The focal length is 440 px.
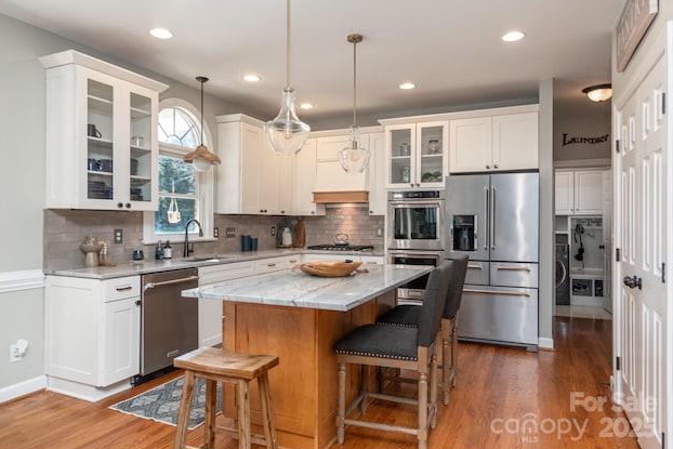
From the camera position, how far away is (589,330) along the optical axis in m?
5.17

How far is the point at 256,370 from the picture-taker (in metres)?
1.96

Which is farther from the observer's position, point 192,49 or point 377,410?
point 192,49

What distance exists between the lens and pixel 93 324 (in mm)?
3045

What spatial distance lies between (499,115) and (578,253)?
128 inches

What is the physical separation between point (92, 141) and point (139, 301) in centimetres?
126

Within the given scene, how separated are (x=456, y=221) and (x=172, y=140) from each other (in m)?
3.04

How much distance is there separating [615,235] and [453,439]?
1.85 meters

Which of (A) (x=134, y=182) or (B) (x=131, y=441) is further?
(A) (x=134, y=182)

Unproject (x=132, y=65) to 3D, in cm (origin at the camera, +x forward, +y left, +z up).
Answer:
(403, 187, 146)

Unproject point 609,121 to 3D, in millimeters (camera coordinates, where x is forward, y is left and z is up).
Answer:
(5951, -3695, 1391)

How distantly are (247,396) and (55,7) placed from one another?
2.85m

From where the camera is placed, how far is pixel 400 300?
4.83 m

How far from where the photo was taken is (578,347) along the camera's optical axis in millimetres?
4444

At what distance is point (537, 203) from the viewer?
430 centimetres

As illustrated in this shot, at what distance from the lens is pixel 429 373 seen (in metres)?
2.98

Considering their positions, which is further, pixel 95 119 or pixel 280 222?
pixel 280 222

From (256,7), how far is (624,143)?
8.59ft

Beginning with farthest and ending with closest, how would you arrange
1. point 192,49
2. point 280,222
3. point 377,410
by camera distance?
point 280,222 → point 192,49 → point 377,410

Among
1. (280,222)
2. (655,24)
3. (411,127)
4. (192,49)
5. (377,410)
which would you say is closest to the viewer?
(655,24)

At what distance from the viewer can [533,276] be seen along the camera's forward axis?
434 centimetres

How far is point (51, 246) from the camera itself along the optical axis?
3292 mm

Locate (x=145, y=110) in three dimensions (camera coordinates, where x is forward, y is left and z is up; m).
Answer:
(3.74, 1.63, 0.97)
